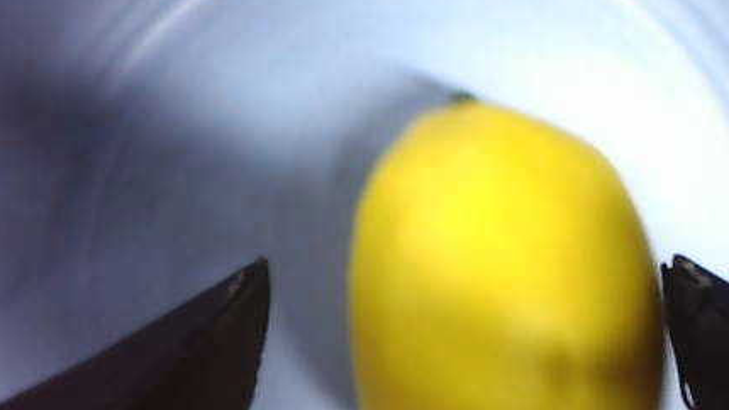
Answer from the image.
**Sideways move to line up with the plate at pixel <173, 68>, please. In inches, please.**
2.9 in to the left

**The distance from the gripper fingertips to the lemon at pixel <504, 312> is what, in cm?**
0.9 cm

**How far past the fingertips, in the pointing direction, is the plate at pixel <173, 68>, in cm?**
6.9 cm

